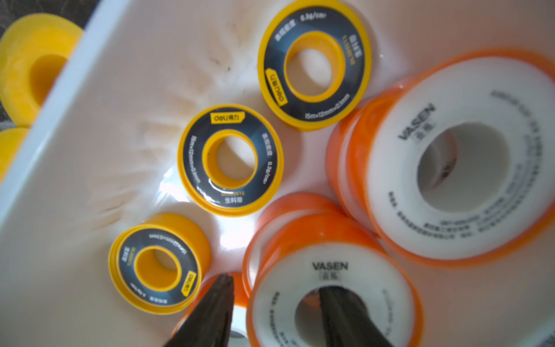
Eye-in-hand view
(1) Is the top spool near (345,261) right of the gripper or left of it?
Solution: Right, that's it.
